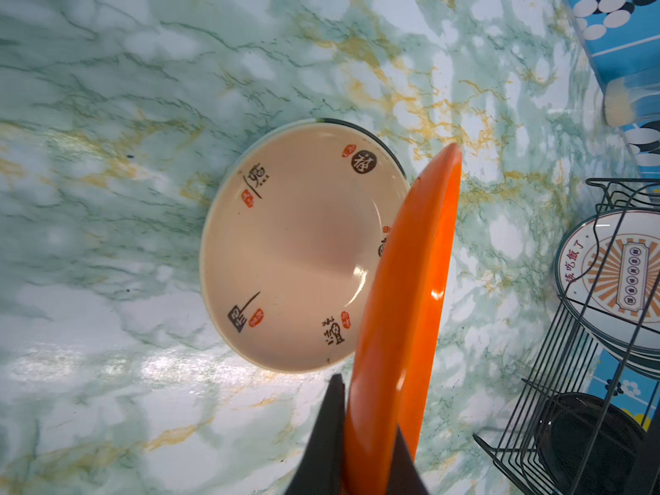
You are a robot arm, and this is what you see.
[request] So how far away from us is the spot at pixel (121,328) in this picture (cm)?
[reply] about 16.1cm
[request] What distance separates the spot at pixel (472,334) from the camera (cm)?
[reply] about 33.2cm
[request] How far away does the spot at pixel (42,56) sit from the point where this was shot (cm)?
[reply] about 12.3cm
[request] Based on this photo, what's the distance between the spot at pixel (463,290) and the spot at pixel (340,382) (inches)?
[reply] about 10.2in
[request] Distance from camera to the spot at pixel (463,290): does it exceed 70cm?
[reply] no
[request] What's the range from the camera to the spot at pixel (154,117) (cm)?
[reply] about 14.4cm
